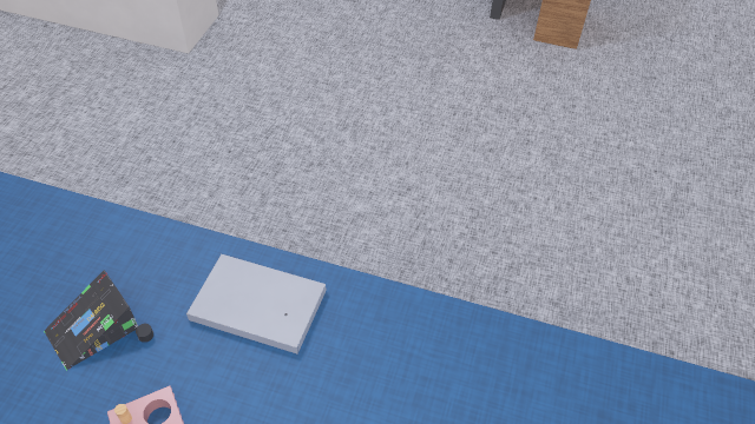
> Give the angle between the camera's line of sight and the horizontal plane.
Roughly 50°.
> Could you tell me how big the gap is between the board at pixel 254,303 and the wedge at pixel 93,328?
Roughly 2.2 inches.
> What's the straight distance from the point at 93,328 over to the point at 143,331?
Roughly 2.1 inches.
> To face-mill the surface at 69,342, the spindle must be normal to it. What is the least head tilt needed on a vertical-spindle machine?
Roughly 28°.
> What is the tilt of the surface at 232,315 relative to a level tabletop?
Roughly 0°.
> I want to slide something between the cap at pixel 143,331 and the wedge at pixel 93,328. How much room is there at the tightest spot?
Roughly 0.2 inches.
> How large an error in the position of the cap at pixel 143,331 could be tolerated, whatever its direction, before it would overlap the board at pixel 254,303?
Roughly 1.6 inches.
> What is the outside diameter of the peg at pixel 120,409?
Roughly 0.5 inches.
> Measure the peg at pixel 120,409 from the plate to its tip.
Roughly 0.9 inches.
